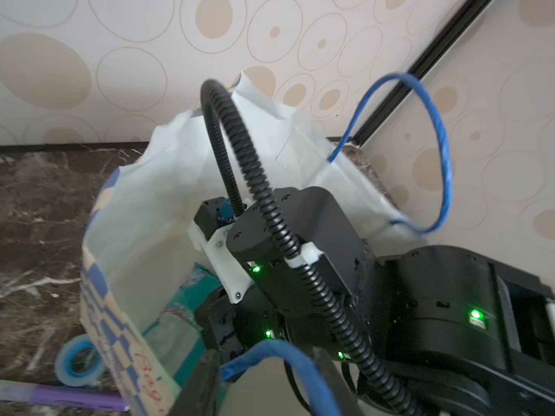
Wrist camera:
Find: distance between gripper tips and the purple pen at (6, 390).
0.328 m.
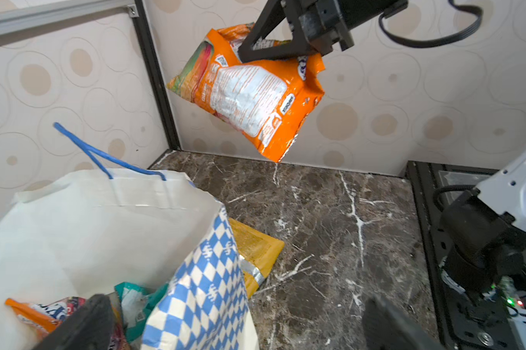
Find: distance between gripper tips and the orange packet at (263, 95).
0.165 m.
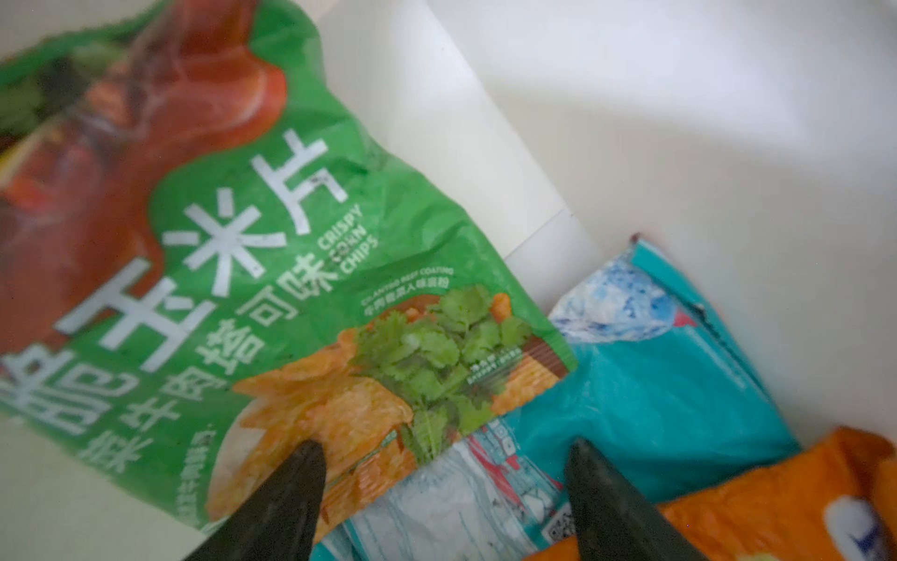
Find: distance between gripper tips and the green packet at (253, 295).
0.069 m.
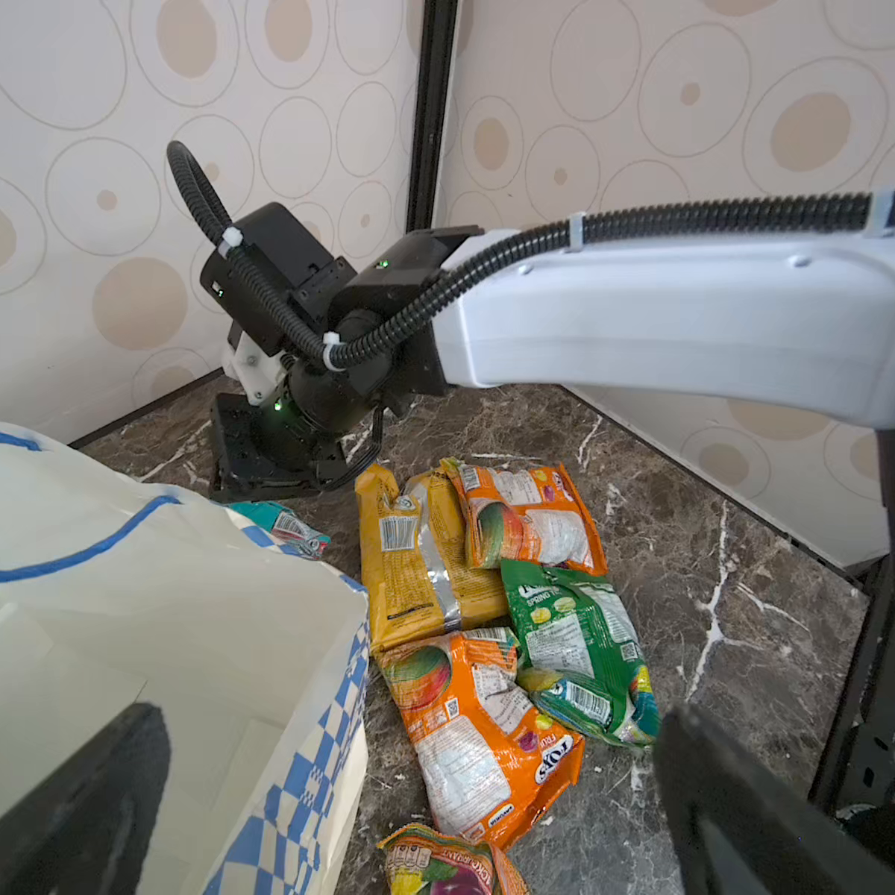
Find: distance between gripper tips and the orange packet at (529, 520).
0.415 m.
